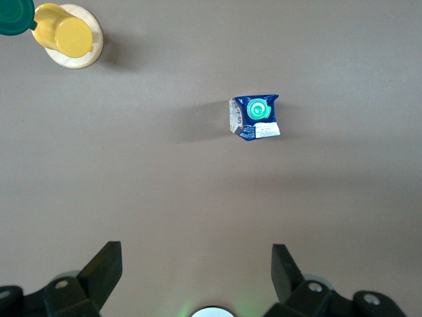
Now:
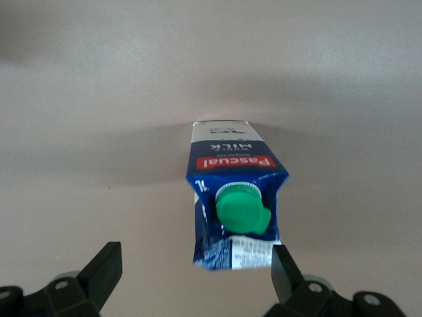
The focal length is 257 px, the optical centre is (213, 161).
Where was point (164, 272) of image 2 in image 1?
[210, 205]
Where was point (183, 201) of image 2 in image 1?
[223, 152]
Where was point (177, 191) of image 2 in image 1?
[219, 144]
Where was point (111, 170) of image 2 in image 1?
[180, 131]
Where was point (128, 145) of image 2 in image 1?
[191, 115]
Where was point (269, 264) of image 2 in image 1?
[272, 135]
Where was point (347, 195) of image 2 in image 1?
[330, 146]
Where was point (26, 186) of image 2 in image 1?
[129, 143]
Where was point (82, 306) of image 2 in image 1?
on the gripper
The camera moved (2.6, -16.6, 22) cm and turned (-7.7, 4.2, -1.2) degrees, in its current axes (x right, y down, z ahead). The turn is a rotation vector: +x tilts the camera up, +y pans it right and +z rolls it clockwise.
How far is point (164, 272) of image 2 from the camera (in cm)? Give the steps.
Match in image 1: (210, 205)
Lens distortion: small
Corrected for the turn = (210, 205) rotated by (7.7, -4.2, 1.2) degrees = (191, 170)
Disparity in y = 170 − 272 = -102 px
Pixels from centre = 170 − 161 = 9 px
Depth = (focal length × move down − pixels from centre × move ahead) / disparity = (257 × (-16.6) − 9 × 22) / (-102) = (-4266.2 − 198) / (-102) = -4464.2 / (-102) = 43.8 cm
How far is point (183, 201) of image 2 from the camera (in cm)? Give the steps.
Match in image 1: (223, 152)
Lens distortion: small
Corrected for the turn = (223, 152) rotated by (7.7, -4.2, 1.2) degrees = (205, 117)
Disparity in y = 117 − 201 = -84 px
Pixels from centre = 117 − 161 = -44 px
Depth = (focal length × move down − pixels from centre × move ahead) / disparity = (257 × (-16.6) − (-44) × 22) / (-84) = (-4266.2 − (-968)) / (-84) = -3298.2 / (-84) = 39.3 cm
